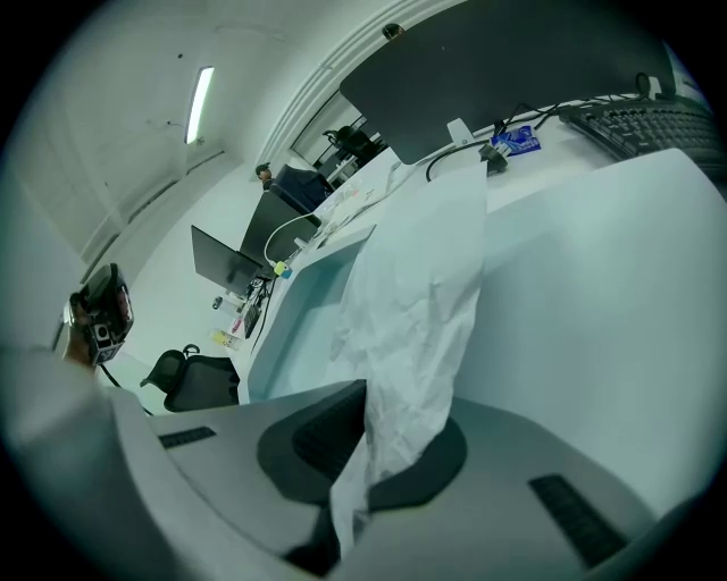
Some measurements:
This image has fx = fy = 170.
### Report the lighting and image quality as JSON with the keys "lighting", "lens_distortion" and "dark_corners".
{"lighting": "indoor, from a ceiling light", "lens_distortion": "strong fisheye", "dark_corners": true}

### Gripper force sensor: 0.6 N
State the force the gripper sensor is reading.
0.6 N

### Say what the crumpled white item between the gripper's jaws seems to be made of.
It seems to be made of thin paper or tissue.

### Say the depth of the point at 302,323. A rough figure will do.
33 cm.

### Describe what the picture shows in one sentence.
A fisheye view from a gripper holding a crumpled white sheet in an office with white desks, black monitors, a keyboard and dark chairs.

